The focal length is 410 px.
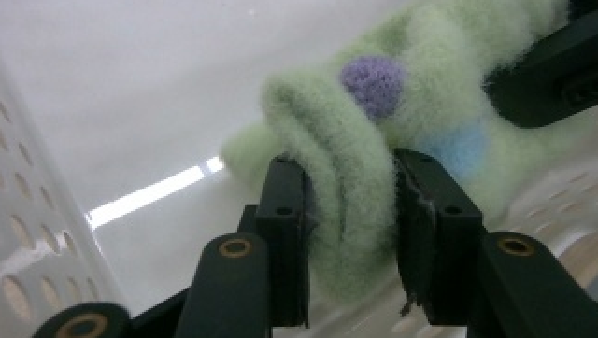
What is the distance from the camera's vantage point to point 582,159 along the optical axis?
0.172 meters

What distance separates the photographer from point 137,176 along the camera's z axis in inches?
5.69

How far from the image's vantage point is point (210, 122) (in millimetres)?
157

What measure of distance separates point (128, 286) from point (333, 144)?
0.090 meters

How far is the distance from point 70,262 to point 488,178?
0.111m

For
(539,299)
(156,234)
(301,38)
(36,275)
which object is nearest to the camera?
(539,299)

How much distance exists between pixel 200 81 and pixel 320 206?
0.312ft

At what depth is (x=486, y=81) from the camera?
9.4 centimetres

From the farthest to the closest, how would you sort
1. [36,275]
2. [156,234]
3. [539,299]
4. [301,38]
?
[301,38], [156,234], [36,275], [539,299]

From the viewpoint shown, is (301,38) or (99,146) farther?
(301,38)

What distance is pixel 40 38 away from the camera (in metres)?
0.149

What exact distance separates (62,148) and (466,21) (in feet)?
0.432

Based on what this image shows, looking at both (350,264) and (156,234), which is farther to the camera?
(156,234)

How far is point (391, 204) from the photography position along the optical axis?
0.086m

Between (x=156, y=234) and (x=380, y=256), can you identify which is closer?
(x=380, y=256)

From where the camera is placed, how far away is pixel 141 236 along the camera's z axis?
140 millimetres

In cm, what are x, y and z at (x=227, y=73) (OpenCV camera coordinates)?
(-2.9, -3.9, 16.4)

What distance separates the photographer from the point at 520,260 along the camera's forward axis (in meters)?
0.060

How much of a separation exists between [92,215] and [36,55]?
0.063m

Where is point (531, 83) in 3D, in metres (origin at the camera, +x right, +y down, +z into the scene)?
(0.054, -0.020, 0.090)

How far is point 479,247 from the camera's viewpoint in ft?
0.218

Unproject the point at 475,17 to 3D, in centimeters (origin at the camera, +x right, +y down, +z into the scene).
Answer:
(4.0, -3.4, 8.9)

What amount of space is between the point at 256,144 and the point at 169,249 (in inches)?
2.41
